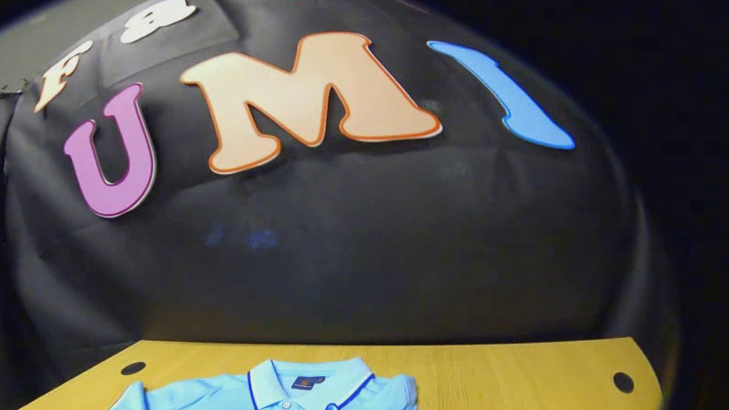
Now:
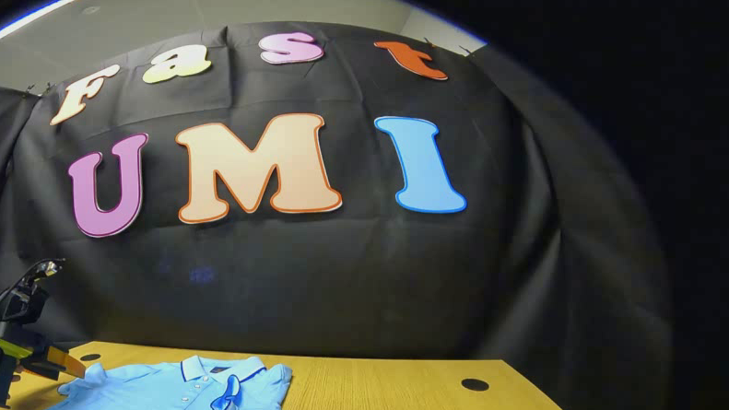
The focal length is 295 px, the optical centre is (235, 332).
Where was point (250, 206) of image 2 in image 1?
[311, 138]
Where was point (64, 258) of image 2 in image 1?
[84, 250]
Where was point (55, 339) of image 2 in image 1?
[97, 343]
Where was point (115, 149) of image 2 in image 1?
[108, 110]
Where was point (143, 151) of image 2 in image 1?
[141, 102]
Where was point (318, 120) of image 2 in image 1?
[361, 38]
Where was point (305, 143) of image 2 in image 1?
[358, 59]
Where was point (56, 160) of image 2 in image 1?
[50, 144]
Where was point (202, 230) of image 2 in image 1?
[249, 181]
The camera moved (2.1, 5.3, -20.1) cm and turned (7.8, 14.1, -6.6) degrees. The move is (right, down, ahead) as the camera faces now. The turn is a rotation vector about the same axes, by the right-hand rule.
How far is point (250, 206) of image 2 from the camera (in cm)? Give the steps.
Match in image 1: (311, 138)
Lens distortion: too large to triangulate
Depth by eye ~ 58.8 cm
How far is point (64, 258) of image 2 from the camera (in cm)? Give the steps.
Match in image 1: (84, 250)
Lens distortion: too large to triangulate
Depth by eye ~ 74.8 cm
